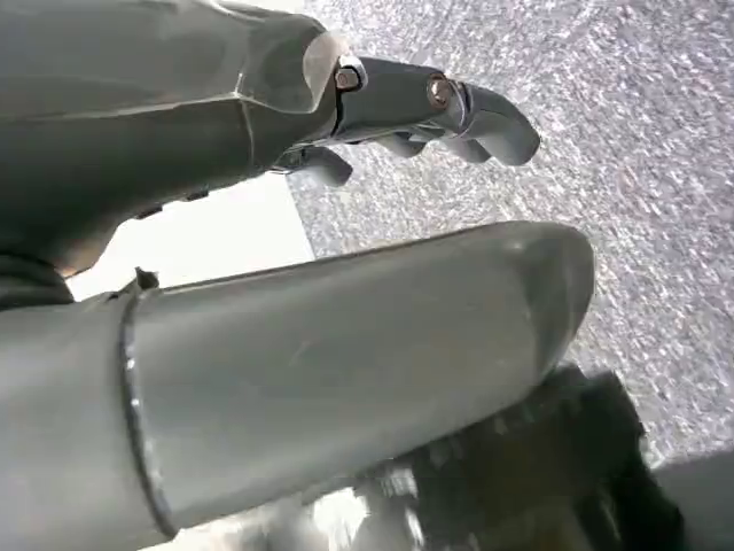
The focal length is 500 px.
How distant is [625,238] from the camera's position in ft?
1.879

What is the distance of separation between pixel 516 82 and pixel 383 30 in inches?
12.76

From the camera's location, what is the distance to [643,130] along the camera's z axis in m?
0.536

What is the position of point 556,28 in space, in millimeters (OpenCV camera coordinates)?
(238, -310, 606)

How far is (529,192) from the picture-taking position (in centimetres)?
67.9

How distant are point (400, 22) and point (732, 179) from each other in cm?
58.5

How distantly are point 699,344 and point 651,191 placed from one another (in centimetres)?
17.9

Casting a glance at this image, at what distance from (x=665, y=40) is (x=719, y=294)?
0.275 meters

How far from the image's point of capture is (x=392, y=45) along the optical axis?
868 mm

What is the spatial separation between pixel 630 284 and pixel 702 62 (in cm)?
24.8

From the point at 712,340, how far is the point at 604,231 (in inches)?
6.72

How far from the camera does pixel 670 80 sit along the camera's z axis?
19.86 inches

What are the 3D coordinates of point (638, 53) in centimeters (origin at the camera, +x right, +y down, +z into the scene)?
(30.1, -24.6, 52.8)

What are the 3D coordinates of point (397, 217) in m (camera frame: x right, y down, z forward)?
(0.059, -0.109, 0.938)

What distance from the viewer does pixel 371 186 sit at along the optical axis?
3.266ft

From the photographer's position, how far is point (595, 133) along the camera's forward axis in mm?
586

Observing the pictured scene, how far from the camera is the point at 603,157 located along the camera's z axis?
0.580 metres

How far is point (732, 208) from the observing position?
474 millimetres
